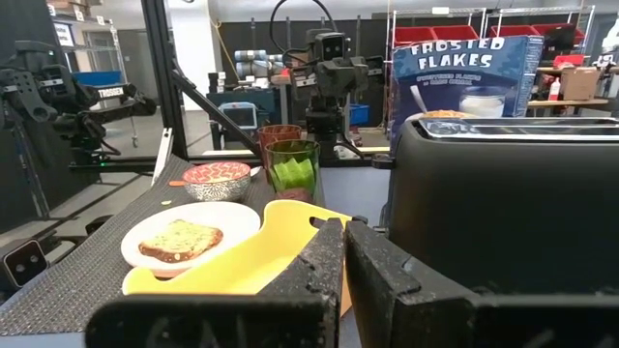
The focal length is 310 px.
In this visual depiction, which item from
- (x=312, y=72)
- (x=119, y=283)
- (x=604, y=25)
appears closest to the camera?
(x=119, y=283)

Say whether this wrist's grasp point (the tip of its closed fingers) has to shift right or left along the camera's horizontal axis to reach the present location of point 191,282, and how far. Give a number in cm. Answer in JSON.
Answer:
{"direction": "left", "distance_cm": 12.6}

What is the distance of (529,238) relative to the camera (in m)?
0.25

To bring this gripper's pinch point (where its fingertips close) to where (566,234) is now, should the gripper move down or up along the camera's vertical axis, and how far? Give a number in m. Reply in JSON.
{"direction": "down", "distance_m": 0.027}

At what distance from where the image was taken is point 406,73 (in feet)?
1.72

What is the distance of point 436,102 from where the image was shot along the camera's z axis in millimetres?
521

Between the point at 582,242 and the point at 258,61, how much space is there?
2.90 metres

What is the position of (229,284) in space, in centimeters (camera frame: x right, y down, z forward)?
(-8.9, 11.9, 34.2)

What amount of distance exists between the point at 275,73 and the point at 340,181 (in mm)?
2547

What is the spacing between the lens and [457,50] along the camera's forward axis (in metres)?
0.48

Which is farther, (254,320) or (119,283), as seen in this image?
(119,283)

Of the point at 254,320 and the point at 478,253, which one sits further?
the point at 478,253

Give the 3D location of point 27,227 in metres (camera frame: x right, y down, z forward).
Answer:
(-2.281, 0.413, 2.486)

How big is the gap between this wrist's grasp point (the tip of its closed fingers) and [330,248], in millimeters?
32

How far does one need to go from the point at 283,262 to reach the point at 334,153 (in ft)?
1.37

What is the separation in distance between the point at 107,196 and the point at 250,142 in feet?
9.70

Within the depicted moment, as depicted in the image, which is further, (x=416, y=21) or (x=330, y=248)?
(x=416, y=21)

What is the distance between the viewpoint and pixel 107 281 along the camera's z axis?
378mm

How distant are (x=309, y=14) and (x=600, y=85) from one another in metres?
3.75

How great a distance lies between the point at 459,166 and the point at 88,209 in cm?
336.1

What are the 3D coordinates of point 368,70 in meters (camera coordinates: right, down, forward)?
(0.098, -0.181, 0.529)

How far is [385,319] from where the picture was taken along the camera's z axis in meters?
0.06

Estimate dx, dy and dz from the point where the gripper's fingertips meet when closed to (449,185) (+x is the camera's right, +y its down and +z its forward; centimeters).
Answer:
(9.8, -1.2, 13.5)

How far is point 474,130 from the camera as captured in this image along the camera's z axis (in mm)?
270

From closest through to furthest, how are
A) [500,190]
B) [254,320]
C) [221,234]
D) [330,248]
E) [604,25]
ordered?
[254,320], [330,248], [500,190], [221,234], [604,25]

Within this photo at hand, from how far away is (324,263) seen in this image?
6.9 centimetres

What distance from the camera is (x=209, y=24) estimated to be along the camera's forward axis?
490.3 cm
